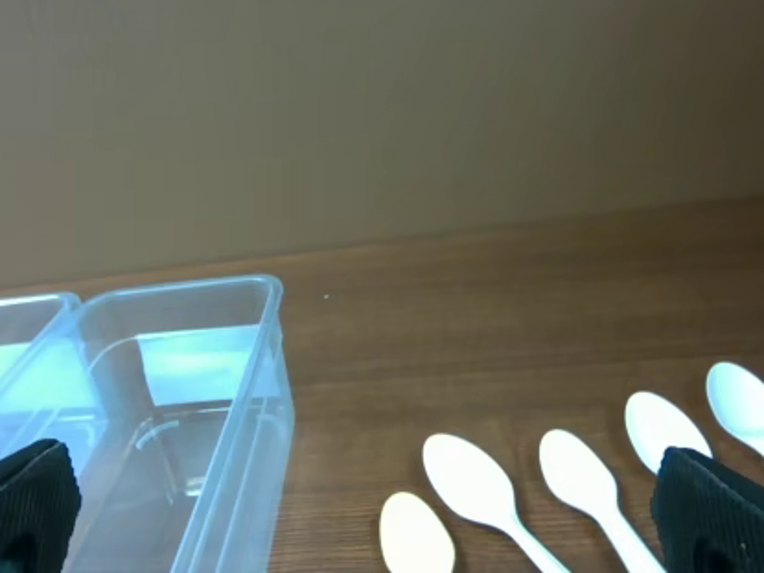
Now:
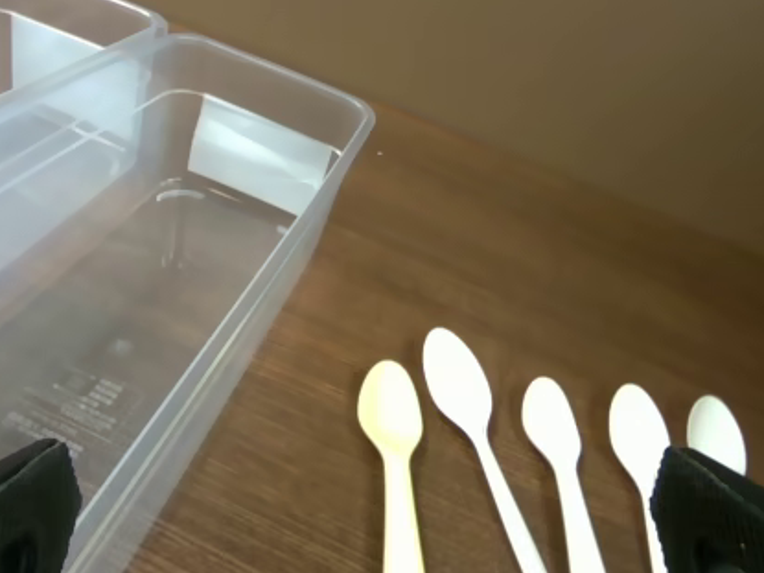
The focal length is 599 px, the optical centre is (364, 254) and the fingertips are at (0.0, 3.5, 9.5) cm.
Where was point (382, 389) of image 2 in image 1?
[398, 526]
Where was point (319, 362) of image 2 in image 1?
[334, 528]
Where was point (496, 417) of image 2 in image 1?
[522, 495]
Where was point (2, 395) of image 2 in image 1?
out of view
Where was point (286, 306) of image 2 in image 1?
[285, 489]
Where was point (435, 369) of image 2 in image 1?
[439, 479]
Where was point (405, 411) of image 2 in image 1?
[431, 536]
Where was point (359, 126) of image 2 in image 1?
[269, 295]
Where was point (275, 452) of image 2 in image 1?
out of view
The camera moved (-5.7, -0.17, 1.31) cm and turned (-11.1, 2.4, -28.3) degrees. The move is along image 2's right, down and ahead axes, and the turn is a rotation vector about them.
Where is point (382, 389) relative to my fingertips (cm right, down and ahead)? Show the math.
In image 1: (398, 526)
Lens distortion: small
Without the rotation = (398, 526) rotated by (11.1, -2.4, 28.3) degrees = (275, 380)
Shift in x = 275 - 382 = -107 px
Pixels from centre = 275 - 364 = -89 px
Depth = (focal length * move right - pixels from centre * move ahead) / shift = (599 * (-5.7) - (-89) * 1.31) / (-107) = (-3414.3 - (-116.59)) / (-107) = -3297.71 / (-107) = 30.8 cm
Right of the camera = (x - centre x) * depth / focal length = (382 - 364) * 30.8 / 599 = 0.9 cm
Down from the camera = (y - centre y) * depth / focal length = (389 - 254) * 30.8 / 599 = 6.9 cm
Offset = (right, down, depth) - fingertips = (0.9, 6.9, 30.8) - (0.0, 3.5, 9.5) = (0.9, 3.4, 21.3) cm
Would the fingertips close on that exact spot? no
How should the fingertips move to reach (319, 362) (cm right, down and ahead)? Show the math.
In image 1: (334, 528)
Lens distortion: small
Without the rotation = (334, 528) rotated by (11.1, -2.4, 28.3) degrees = (220, 354)
Shift in x = 220 - 319 = -99 px
Pixels from centre = 220 - 364 = -144 px
Depth = (focal length * move right - pixels from centre * move ahead) / shift = (599 * (-5.7) - (-144) * 1.31) / (-99) = (-3414.3 - (-188.64)) / (-99) = -3225.66 / (-99) = 32.6 cm
Right of the camera = (x - centre x) * depth / focal length = (319 - 364) * 32.6 / 599 = -2.4 cm
Down from the camera = (y - centre y) * depth / focal length = (362 - 254) * 32.6 / 599 = 5.9 cm
Offset = (right, down, depth) - fingertips = (-2.4, 5.9, 32.6) - (0.0, 3.5, 9.5) = (-2.4, 2.4, 23.1) cm
Would the fingertips close on that exact spot? no
